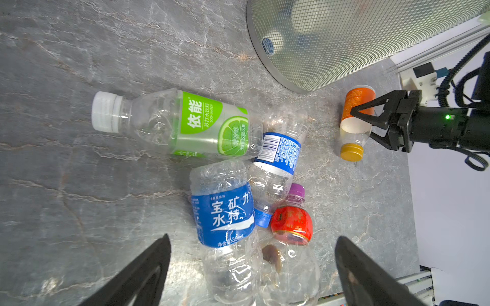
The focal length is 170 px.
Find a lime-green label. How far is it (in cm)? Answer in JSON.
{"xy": [213, 122], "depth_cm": 17.5}
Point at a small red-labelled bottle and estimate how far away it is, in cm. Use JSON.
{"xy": [290, 268], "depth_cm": 21.0}
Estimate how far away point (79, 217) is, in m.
0.15
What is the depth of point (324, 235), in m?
0.32
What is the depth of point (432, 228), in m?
0.54
